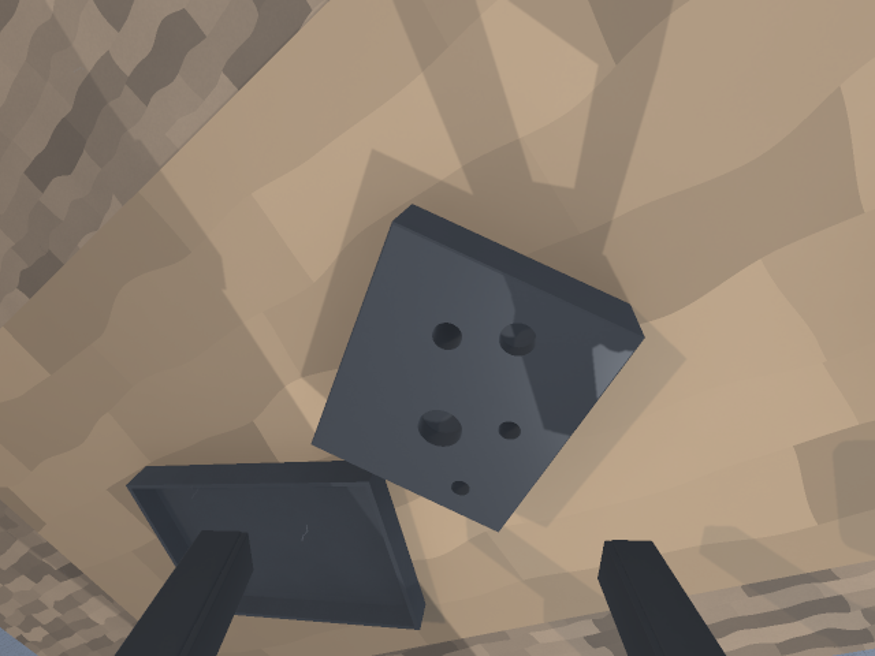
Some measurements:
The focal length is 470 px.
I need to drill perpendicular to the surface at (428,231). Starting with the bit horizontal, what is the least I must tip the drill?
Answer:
1°
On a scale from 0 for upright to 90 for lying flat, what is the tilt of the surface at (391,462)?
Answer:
90°
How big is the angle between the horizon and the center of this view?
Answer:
62°
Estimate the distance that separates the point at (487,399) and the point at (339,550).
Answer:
12 centimetres
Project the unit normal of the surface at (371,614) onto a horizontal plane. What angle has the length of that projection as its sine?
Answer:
90°
